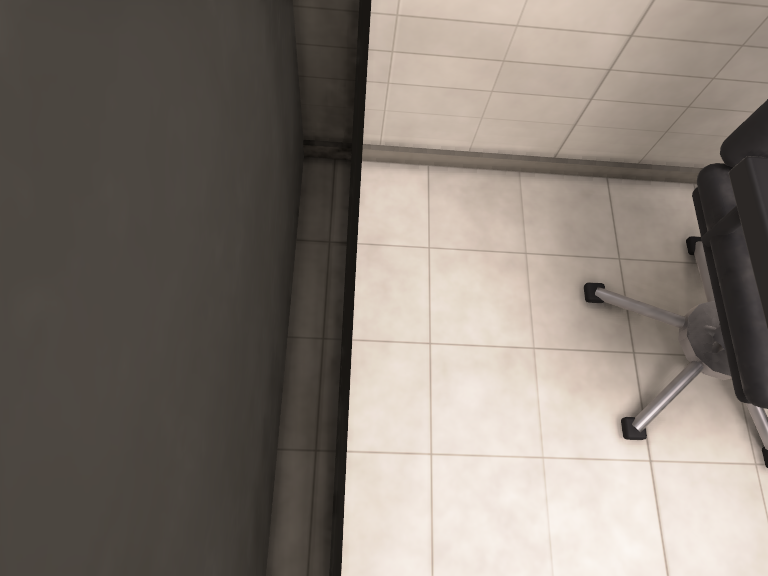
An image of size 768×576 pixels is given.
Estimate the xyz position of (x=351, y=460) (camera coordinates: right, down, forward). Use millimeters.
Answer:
(-84, 446, 1427)

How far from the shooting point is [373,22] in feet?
4.249

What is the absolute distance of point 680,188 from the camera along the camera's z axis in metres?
1.840

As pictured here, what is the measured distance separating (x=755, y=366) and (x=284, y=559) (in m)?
1.106

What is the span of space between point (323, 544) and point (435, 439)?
1.250ft

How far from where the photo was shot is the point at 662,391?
1.507m

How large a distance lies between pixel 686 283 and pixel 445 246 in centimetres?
75.8

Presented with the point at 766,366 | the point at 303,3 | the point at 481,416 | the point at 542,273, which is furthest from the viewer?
the point at 542,273

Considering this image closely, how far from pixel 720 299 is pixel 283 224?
0.971m

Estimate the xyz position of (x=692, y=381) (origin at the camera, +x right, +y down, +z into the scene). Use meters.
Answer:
(0.889, 0.269, 1.589)

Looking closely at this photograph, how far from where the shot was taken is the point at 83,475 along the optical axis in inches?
13.00

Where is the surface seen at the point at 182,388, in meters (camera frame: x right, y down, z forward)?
(-0.194, 0.097, 0.530)

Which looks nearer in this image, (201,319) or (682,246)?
(201,319)

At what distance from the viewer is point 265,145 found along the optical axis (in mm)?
961

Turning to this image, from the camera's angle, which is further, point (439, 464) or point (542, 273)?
point (542, 273)

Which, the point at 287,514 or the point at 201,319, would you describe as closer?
the point at 201,319

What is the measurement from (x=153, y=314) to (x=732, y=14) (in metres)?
1.424

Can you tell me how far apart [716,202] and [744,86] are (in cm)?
51.8

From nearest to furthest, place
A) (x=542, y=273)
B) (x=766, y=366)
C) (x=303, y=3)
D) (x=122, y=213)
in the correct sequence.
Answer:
(x=122, y=213) < (x=766, y=366) < (x=303, y=3) < (x=542, y=273)

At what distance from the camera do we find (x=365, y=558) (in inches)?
52.93

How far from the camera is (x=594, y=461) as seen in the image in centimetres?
147.9

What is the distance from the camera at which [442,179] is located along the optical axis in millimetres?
1772

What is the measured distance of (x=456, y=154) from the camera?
1740 mm
